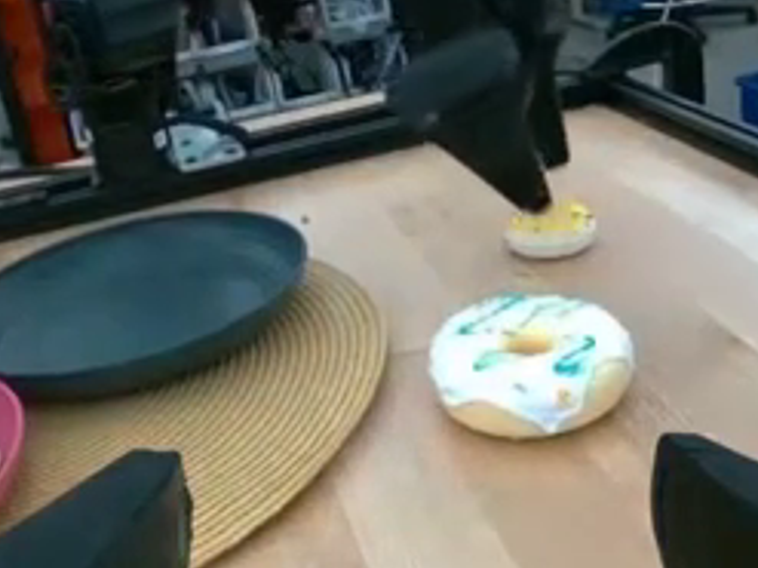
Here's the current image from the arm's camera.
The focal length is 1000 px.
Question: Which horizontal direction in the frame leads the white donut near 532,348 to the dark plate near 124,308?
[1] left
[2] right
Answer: [1]

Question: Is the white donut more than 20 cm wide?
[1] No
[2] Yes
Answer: [1]

